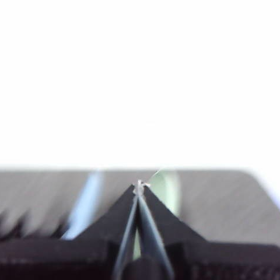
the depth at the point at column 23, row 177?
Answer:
About 0.801 m
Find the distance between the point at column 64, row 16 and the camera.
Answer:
About 0.675 m
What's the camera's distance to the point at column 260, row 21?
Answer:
About 0.688 m
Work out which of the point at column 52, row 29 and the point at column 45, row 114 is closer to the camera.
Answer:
The point at column 52, row 29
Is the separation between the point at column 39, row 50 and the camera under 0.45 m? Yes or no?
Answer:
No
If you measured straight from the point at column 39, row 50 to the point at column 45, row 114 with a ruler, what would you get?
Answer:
About 0.187 m
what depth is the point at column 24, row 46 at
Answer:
About 0.709 m
